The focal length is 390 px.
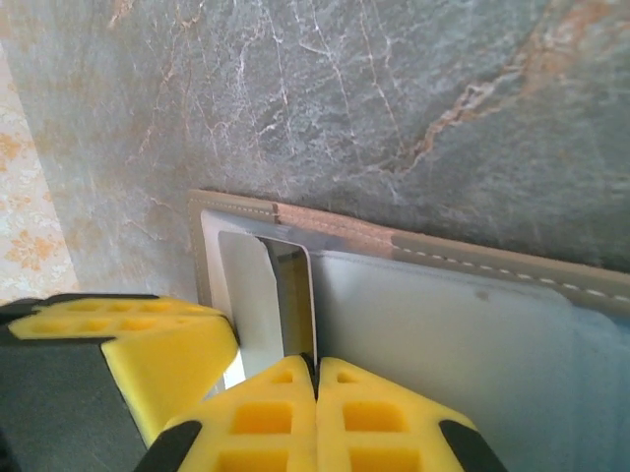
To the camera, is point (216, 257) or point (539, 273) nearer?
point (539, 273)

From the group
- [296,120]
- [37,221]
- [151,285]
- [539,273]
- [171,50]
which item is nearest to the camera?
[539,273]

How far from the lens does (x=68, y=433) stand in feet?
0.331

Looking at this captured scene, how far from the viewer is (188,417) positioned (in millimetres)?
64

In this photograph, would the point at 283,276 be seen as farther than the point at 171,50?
No

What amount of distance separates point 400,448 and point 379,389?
1.7 cm

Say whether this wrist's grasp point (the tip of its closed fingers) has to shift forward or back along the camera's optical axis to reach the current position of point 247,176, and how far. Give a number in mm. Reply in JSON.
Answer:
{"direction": "forward", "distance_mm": 26}

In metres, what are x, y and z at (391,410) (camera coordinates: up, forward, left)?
(-0.032, 0.069, -0.013)

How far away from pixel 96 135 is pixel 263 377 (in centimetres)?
21.8

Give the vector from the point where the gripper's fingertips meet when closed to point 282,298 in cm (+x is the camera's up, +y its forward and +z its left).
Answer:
(1.6, 1.9, 1.1)

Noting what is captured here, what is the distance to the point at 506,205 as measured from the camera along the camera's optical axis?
0.208 feet

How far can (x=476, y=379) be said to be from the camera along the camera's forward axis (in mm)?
73

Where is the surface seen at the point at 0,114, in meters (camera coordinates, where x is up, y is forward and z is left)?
(0.141, 0.455, 0.380)

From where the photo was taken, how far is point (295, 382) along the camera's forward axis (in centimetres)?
7.7

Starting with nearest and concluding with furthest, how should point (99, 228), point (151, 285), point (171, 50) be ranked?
point (171, 50) → point (151, 285) → point (99, 228)

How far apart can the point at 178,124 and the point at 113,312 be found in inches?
2.84

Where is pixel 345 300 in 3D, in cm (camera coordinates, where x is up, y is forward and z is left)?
(-1.6, 9.4, -0.6)

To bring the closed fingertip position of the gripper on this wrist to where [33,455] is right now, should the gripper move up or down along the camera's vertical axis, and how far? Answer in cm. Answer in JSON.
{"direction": "down", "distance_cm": 2.3}

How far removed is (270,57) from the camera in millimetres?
96

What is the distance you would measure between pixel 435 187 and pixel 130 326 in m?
0.102

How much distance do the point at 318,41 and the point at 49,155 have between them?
40.6 cm

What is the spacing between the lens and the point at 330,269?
0.095 m

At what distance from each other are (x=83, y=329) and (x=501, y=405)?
0.114 meters

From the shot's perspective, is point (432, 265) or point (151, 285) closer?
point (432, 265)

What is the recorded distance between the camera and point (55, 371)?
0.099 metres

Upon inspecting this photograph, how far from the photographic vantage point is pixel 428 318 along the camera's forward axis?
0.078 metres

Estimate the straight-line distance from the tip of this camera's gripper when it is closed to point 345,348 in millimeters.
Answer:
9
